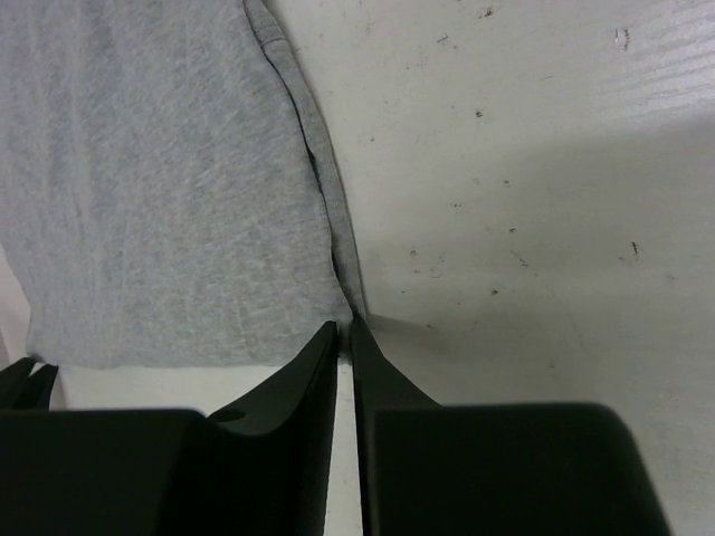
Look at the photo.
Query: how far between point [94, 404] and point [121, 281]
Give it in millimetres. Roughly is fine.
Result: 189 mm
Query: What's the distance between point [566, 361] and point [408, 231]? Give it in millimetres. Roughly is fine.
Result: 56 mm
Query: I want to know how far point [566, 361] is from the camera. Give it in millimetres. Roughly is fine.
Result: 112 mm
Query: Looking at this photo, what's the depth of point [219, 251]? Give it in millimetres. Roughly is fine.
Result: 191 mm
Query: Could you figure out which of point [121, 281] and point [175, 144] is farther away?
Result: point [121, 281]
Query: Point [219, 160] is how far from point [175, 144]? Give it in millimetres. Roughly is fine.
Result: 33 mm
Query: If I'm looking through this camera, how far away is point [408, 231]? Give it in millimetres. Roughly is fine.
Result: 133 mm
